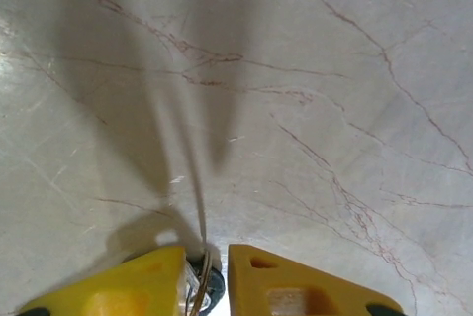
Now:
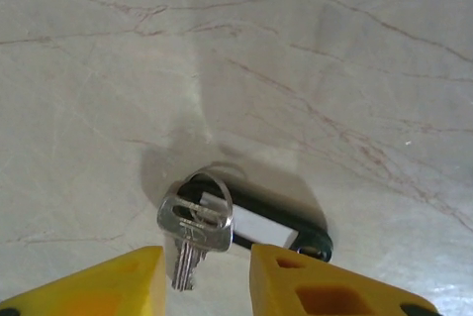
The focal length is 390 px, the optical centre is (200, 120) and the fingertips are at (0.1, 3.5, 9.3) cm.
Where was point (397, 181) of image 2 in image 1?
[369, 240]
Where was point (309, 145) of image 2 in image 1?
[315, 211]
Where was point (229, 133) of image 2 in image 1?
[240, 198]
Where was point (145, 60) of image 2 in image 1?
[180, 112]
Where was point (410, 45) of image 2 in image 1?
[438, 139]
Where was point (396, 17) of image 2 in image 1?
[441, 116]
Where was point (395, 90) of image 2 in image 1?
[407, 171]
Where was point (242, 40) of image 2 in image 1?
[308, 110]
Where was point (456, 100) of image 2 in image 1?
[442, 182]
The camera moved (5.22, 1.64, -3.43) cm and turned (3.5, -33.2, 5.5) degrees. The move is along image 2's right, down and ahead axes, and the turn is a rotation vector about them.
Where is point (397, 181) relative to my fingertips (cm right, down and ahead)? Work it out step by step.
Same point in image 1: (369, 240)
Lens distortion: small
Without the rotation = (369, 240) rotated by (-3.5, 33.2, -5.5) degrees = (834, 317)
Shift in x = 834 − 397 = 437 px
Pixels from centre = 834 − 200 = 634 px
Depth = (focal length × move right − pixels from centre × move ahead) ÷ shift = (390 × 5.22 − 634 × (-3.43)) ÷ 437 = (2035.8 − (-2174.62)) ÷ 437 = 4210.42 ÷ 437 = 9.6 cm
Right of the camera = (x − centre x) × depth ÷ focal length = (397 − 200) × 9.6 ÷ 390 = 4.8 cm
Down from the camera = (y − centre y) × depth ÷ focal length = (181 − 120) × 9.6 ÷ 390 = 1.5 cm
Offset = (right, down, depth) − fingertips = (4.8, 1.5, 9.6) − (0.1, 3.5, 9.3) = (4.7, -2.0, 0.3) cm
Between the fingers? maybe
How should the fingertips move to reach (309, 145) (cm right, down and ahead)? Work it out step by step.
Same point in image 1: (315, 211)
Lens distortion: small
Without the rotation = (315, 211) rotated by (-3.5, 33.2, -5.5) degrees = (683, 257)
Shift in x = 683 − 309 = 374 px
Pixels from centre = 683 − 200 = 483 px
Depth = (focal length × move right − pixels from centre × move ahead) ÷ shift = (390 × 5.22 − 483 × (-3.43)) ÷ 374 = (2035.8 − (-1656.69)) ÷ 374 = 3692.49 ÷ 374 = 9.9 cm
Right of the camera = (x − centre x) × depth ÷ focal length = (309 − 200) × 9.9 ÷ 390 = 2.8 cm
Down from the camera = (y − centre y) × depth ÷ focal length = (145 − 120) × 9.9 ÷ 390 = 0.6 cm
Offset = (right, down, depth) − fingertips = (2.8, 0.6, 9.9) − (0.1, 3.5, 9.3) = (2.7, -2.9, 0.6) cm
Between the fingers? no
